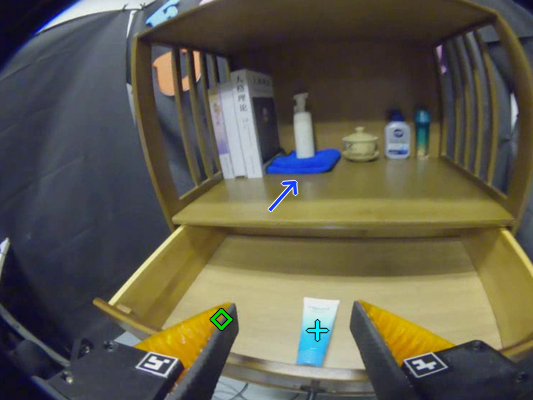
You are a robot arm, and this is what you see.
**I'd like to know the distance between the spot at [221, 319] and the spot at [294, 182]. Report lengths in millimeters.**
approx. 341 millimeters

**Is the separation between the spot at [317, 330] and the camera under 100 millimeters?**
no

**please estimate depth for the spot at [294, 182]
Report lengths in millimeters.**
approx. 427 millimeters

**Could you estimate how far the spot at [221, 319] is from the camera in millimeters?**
approx. 116 millimeters

